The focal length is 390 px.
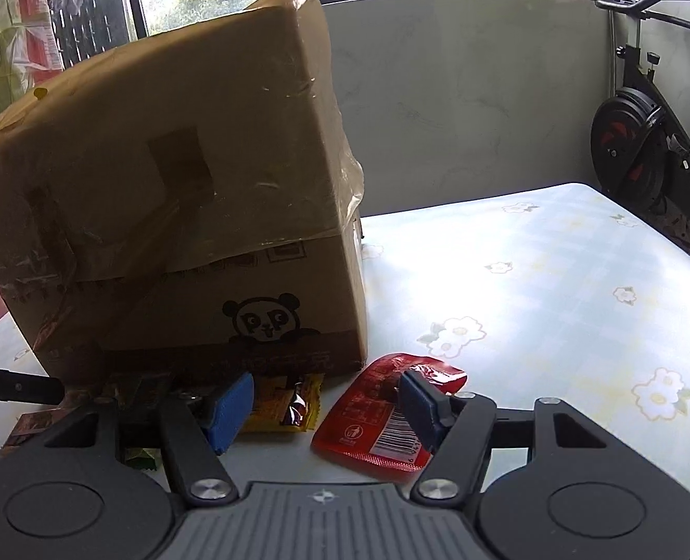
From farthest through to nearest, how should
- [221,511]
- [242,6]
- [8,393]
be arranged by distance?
[242,6] > [8,393] > [221,511]

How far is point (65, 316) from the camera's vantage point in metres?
0.233

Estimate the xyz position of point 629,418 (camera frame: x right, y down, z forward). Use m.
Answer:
(0.154, 0.073, 0.157)

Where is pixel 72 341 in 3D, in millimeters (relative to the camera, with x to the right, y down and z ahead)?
(-212, 48, 245)

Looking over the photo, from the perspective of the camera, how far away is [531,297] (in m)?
0.272

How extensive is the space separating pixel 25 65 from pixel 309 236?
87.0 cm

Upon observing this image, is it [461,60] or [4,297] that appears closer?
[4,297]

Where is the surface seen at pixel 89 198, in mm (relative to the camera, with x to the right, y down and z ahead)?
(-146, -47, 185)

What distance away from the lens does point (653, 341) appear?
0.640ft

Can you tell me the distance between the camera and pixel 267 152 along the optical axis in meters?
0.172

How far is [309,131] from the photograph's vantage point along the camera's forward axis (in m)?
0.169

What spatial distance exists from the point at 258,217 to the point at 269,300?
0.051m

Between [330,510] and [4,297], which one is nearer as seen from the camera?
[330,510]

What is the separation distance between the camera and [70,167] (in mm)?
174

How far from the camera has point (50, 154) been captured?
0.169 m

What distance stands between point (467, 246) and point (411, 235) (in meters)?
0.071

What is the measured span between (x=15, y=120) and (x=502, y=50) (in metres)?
1.666

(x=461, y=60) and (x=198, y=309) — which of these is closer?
(x=198, y=309)

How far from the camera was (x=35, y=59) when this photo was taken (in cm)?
55.2

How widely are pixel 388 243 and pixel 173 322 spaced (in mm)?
246

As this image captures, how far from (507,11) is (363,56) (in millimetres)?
663

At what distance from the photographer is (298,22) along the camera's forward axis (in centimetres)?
14.5

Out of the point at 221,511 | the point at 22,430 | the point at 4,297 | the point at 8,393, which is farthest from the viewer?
the point at 4,297
